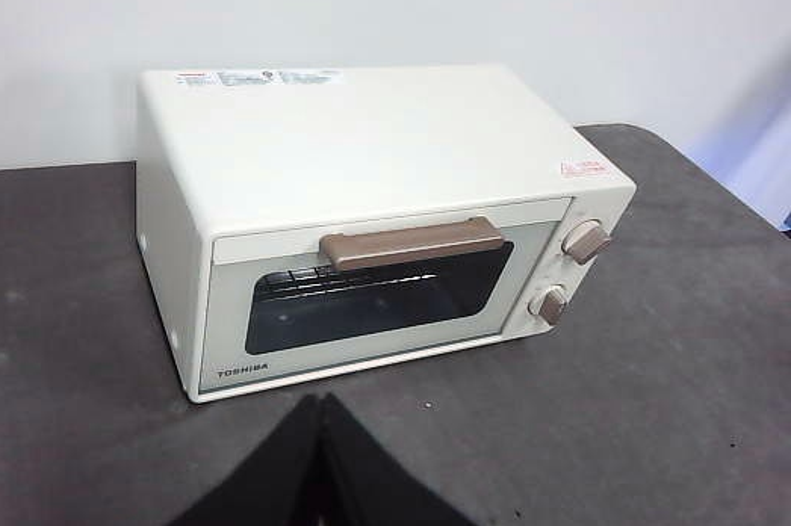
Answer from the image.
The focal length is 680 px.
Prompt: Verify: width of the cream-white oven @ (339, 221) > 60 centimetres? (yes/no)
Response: No

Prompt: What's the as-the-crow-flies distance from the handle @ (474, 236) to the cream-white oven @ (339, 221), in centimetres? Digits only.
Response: 10.1

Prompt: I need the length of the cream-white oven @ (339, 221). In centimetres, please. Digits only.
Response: 41.3

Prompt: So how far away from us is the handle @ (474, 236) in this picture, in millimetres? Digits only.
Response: 487

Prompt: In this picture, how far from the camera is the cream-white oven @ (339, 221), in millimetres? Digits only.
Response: 457

